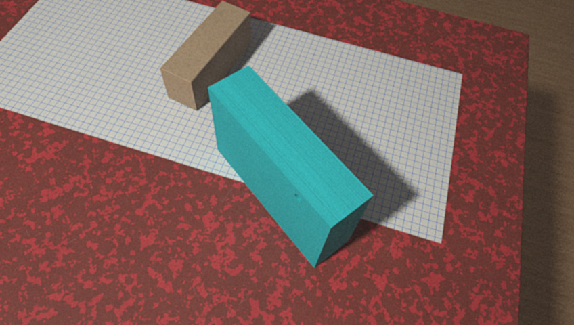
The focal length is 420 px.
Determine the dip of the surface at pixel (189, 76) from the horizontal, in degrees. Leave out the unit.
1
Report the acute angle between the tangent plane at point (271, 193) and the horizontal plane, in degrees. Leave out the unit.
90
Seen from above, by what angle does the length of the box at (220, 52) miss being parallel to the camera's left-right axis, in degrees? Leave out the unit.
63
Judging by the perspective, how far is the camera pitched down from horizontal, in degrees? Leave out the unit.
60
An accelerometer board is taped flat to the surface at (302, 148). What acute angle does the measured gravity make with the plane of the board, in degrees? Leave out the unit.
90
